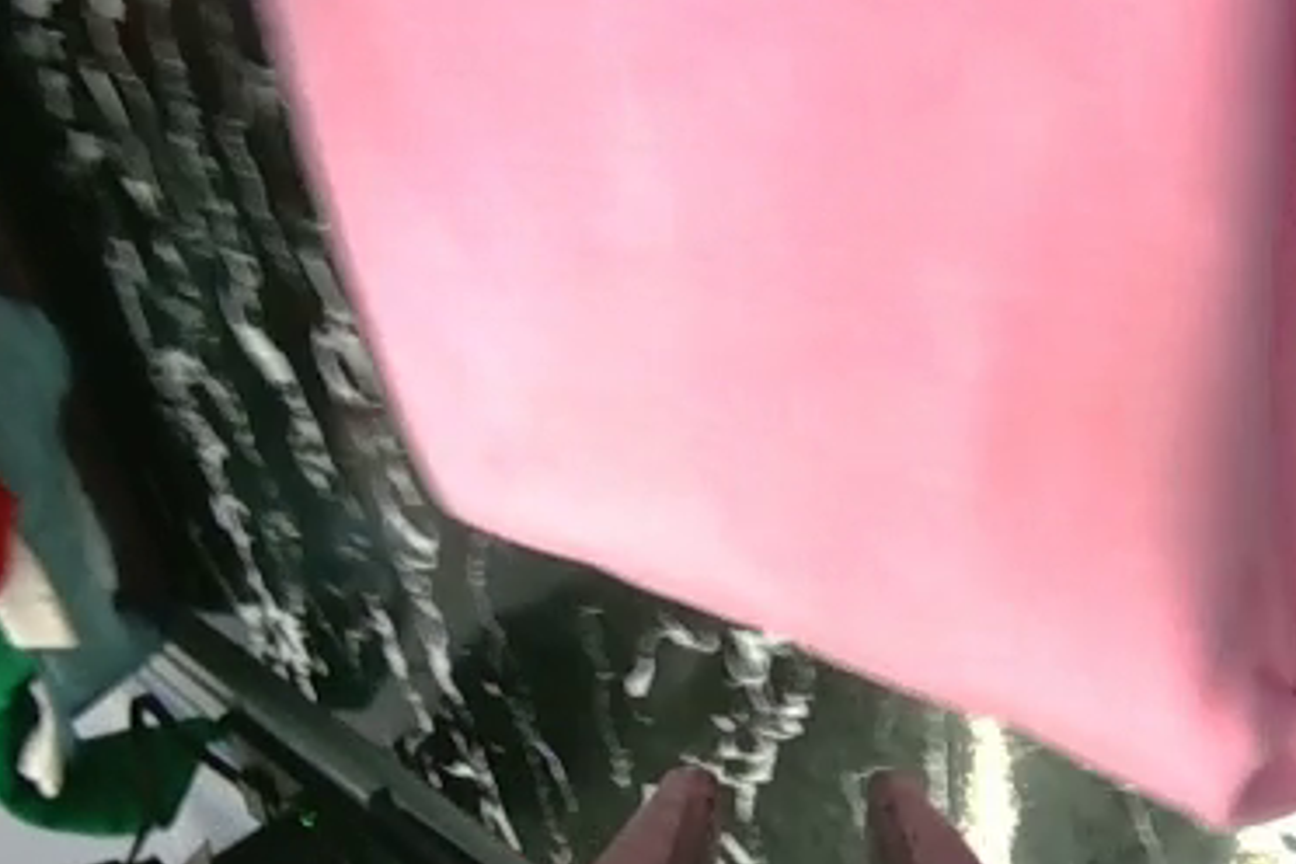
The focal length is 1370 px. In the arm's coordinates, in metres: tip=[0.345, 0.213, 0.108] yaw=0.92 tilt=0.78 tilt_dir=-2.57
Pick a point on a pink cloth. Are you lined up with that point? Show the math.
Pink cloth: at (918, 203)
Spot straight below the gripper: (1077, 580)
Gap right in the image ≈ -0.038 m
Gap up in the image ≈ 0.040 m
Image right, in the arm's axes = (cos(yaw), sin(yaw)) = (cos(0.92), sin(0.92)) = (0.606, 0.796)
Image up, in the arm's axes = (-sin(yaw), cos(yaw)) = (-0.796, 0.606)
Move = gap right × image right + gap up × image up = -0.038 × (0.606, 0.796) + 0.040 × (-0.796, 0.606) = (-0.055, -0.006) m
New position = tip + move = (0.345, 0.213) + (-0.055, -0.006) = (0.290, 0.207) m
Distance to move = √((-0.055)² + (-0.006)²) = 0.055 m
Lined up (within 0.02 m)? 0.055 ≥ 0.02, so no
